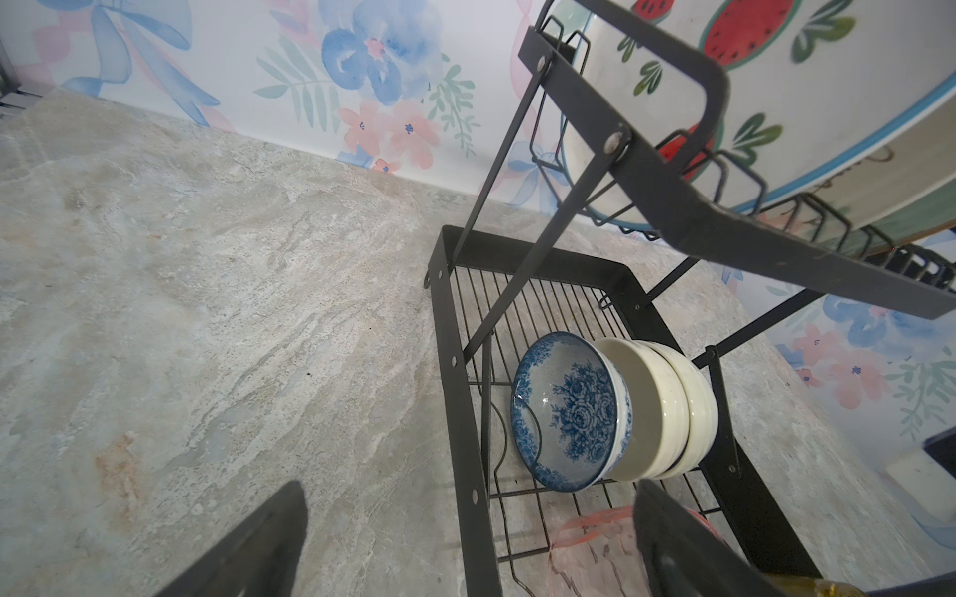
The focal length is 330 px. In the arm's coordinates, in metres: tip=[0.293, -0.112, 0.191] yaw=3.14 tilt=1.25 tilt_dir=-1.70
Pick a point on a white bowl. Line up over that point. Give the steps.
White bowl: at (655, 390)
Spot straight below the gripper: (368, 586)
Gap right in the picture ~ 0.177 m
Gap up in the picture ~ 0.102 m
Picture right, in the arm's axes = (cos(yaw), sin(yaw)) = (cos(3.14), sin(3.14)) = (-1.000, 0.002)
Picture up, in the arm's axes = (-sin(yaw), cos(yaw)) = (-0.002, -1.000)
Move = gap right * picture right + gap up * picture up = 0.177 * (-1.000, 0.002) + 0.102 * (-0.002, -1.000) = (-0.177, -0.102) m
Goal = tip + move = (0.293, -0.112) + (-0.177, -0.102) = (0.116, -0.214) m
Length of the move = sqrt((-0.177)**2 + (-0.102)**2) = 0.204 m
Lined up before moving (within 0.02 m)? 0.204 >= 0.02, so no
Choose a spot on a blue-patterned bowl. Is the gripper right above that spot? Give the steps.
Blue-patterned bowl: at (569, 390)
Spot straight below the gripper: (368, 586)
Gap right in the picture ~ 0.154 m
Gap up in the picture ~ 0.136 m
Picture right, in the arm's axes = (cos(yaw), sin(yaw)) = (cos(3.14), sin(3.14)) = (-1.000, 0.002)
Picture up, in the arm's axes = (-sin(yaw), cos(yaw)) = (-0.002, -1.000)
Move = gap right * picture right + gap up * picture up = 0.154 * (-1.000, 0.002) + 0.136 * (-0.002, -1.000) = (-0.154, -0.136) m
Goal = tip + move = (0.293, -0.112) + (-0.154, -0.136) = (0.139, -0.248) m
Length of the move = sqrt((-0.154)**2 + (-0.136)**2) = 0.205 m
Lined up (within 0.02 m)? 0.205 >= 0.02, so no
